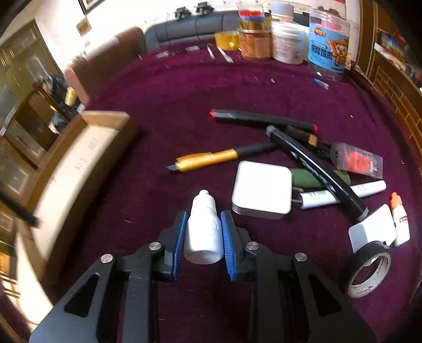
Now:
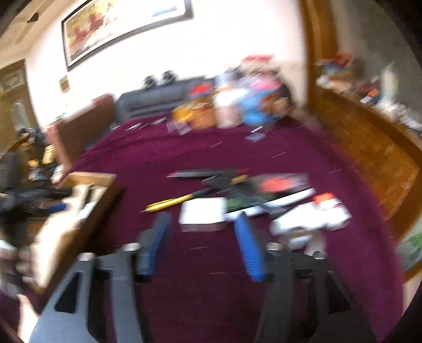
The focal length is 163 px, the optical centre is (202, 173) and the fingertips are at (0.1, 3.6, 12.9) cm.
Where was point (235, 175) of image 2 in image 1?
[305, 133]
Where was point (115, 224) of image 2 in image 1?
[126, 181]
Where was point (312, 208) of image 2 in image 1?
[390, 213]
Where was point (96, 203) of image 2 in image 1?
[104, 150]
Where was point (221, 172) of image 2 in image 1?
[281, 122]
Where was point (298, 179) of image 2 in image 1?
[374, 163]
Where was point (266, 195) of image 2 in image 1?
[345, 175]
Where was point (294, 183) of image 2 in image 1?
[370, 167]
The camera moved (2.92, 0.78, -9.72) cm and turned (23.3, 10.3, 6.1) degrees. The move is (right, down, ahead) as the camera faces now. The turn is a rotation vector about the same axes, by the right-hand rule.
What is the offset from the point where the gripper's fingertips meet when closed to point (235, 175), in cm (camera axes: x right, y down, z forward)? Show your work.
In image 1: (305, 133)
Lens distortion: too large to triangulate
Depth by eye ≈ 29.2 cm
Right of the camera = (x - centre x) · depth / focal length = (235 - 202) · 29.2 / 163 = 5.9 cm
Down from the camera = (y - centre y) · depth / focal length = (175 - 173) · 29.2 / 163 = 0.4 cm
From the fingertips = (right, down, depth) - fingertips = (5.9, 0.4, 29.2) - (0.1, 3.6, 12.9) = (5.8, -3.2, 16.3) cm
Between the fingers? no
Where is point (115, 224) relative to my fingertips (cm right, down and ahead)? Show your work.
In image 1: (126, 181)
Lens distortion: too large to triangulate
Depth by eye ≈ 25.1 cm
Right of the camera ≈ -15.7 cm
Down from the camera ≈ 9.2 cm
From the fingertips = (right, down, depth) - fingertips = (-15.7, 9.2, 25.1) - (0.1, 3.6, 12.9) = (-15.8, 5.6, 12.2) cm
Between the fingers? no
